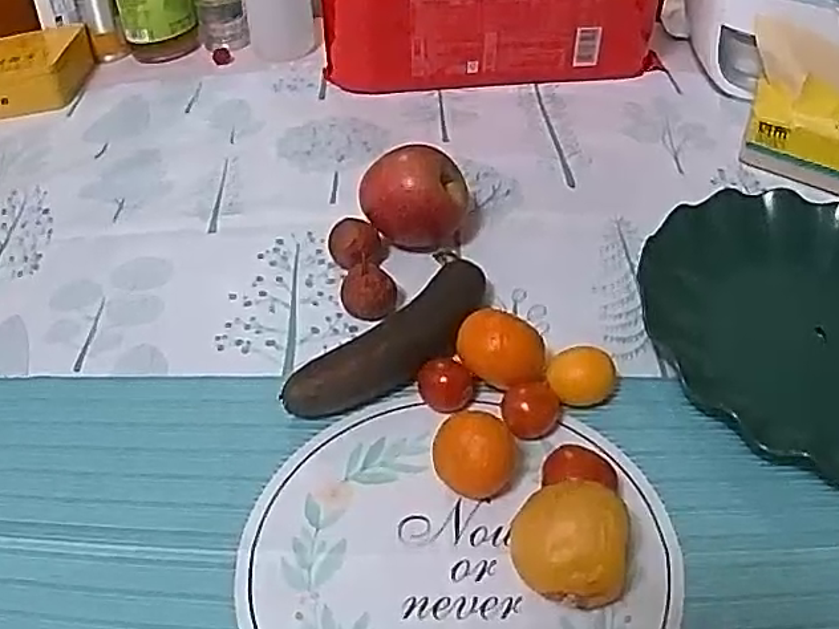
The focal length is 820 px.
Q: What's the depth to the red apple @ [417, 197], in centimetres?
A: 46.7 centimetres
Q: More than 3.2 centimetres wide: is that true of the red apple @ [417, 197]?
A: yes
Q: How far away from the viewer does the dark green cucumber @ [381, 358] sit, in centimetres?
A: 41.3 centimetres
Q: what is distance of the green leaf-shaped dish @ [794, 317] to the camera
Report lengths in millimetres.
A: 435 millimetres
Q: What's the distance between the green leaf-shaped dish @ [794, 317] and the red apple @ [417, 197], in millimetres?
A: 240 millimetres
